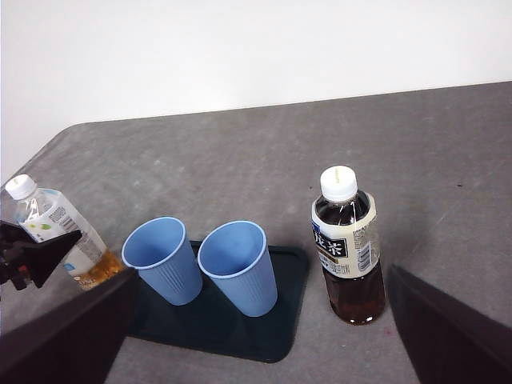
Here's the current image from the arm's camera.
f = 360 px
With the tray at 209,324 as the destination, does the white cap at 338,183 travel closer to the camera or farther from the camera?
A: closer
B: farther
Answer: B
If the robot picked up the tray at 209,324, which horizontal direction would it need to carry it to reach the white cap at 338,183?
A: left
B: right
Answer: B
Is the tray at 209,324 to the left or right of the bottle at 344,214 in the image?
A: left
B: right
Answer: A
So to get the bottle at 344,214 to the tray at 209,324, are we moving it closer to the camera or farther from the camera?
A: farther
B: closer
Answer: A
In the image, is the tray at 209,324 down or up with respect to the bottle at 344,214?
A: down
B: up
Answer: A
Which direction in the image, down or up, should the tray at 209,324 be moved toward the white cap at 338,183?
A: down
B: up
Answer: B
